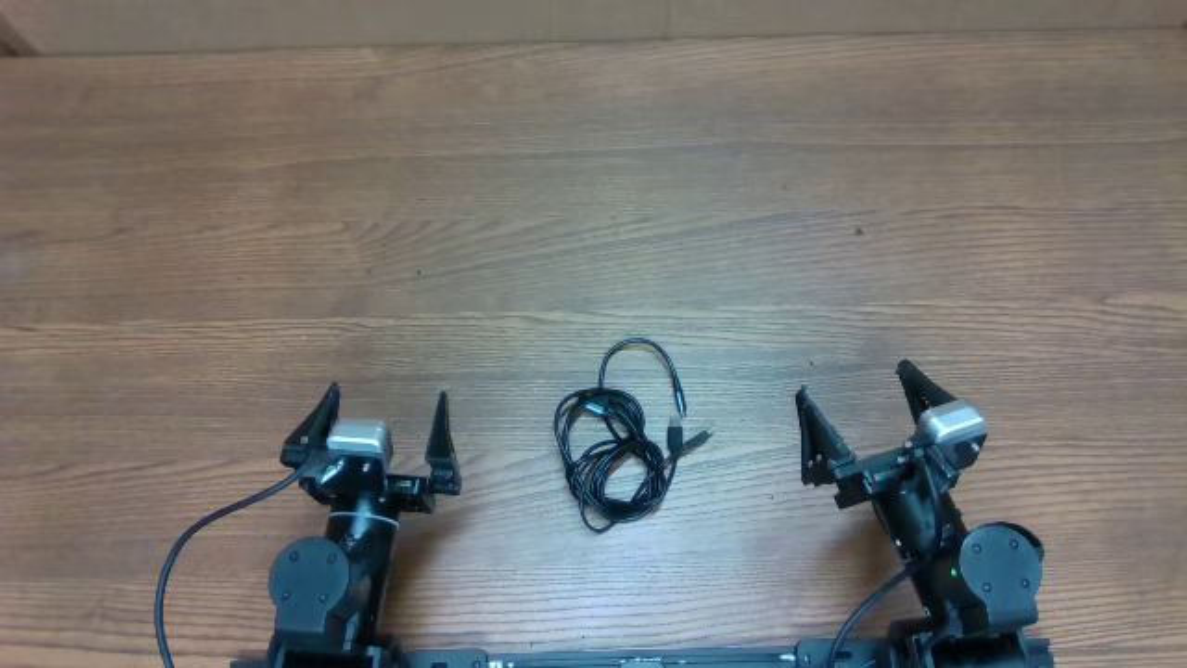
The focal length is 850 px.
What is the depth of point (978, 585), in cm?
58.1
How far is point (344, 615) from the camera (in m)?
0.618
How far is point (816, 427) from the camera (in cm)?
70.2
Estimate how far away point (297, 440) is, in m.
0.709
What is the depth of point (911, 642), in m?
0.666
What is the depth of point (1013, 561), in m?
0.586
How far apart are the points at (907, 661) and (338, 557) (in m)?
0.442
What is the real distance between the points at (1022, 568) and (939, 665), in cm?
10.5
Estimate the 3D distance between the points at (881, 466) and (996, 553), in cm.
11.2
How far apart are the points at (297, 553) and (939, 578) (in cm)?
46.7
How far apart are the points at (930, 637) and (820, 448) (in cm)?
16.2
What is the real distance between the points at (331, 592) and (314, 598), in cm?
1.2
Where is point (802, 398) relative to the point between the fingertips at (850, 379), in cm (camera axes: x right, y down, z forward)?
-4.7, 1.5, -1.7
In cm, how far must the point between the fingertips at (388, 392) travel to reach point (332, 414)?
5.3
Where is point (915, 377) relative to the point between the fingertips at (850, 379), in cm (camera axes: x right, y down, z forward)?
5.3, -0.2, -1.1
